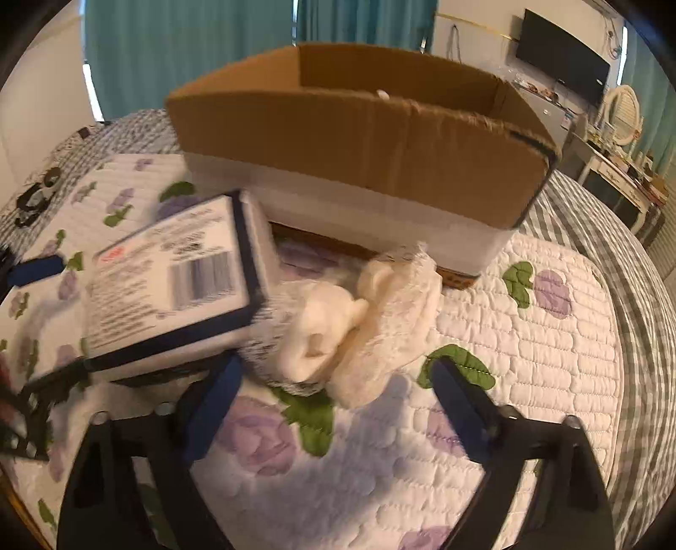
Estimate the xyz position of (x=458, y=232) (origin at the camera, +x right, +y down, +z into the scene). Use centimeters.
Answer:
(5.8, -2.4, 11.4)

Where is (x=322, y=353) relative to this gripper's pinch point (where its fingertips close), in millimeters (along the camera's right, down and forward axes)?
(-7, -11, -37)

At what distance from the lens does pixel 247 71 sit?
0.487 feet

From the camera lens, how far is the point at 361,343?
0.304 ft

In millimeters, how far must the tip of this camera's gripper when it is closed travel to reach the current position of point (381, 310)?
44

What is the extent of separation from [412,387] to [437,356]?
0.02 meters

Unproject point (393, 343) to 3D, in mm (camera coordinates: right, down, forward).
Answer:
(20, 22, 89)

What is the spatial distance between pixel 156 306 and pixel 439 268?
0.482ft

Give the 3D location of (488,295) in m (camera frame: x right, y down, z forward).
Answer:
(0.101, 0.009, 0.154)

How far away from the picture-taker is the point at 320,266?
16.3cm

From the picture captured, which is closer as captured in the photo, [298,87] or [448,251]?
[448,251]

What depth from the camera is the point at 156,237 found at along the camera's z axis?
0.11m

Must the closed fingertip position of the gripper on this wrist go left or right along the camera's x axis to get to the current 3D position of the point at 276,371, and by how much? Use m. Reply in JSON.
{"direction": "left", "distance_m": 0.024}

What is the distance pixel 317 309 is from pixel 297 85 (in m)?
0.26

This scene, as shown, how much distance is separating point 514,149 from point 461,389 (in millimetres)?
91

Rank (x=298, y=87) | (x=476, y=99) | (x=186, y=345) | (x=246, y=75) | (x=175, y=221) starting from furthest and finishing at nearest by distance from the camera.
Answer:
(x=298, y=87)
(x=476, y=99)
(x=246, y=75)
(x=175, y=221)
(x=186, y=345)

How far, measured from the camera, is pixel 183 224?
10.9 centimetres

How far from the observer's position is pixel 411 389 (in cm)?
12.4

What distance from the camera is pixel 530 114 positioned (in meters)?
0.09

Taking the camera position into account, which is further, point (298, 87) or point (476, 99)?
point (298, 87)

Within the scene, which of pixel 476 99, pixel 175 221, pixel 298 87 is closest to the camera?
pixel 175 221

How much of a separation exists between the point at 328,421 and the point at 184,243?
10.9cm

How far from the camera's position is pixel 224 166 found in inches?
5.02

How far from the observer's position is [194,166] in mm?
137

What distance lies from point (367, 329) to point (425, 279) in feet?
0.10

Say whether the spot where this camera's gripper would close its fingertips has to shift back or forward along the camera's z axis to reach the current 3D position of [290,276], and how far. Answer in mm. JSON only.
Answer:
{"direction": "forward", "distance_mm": 30}

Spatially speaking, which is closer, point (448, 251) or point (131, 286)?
point (131, 286)
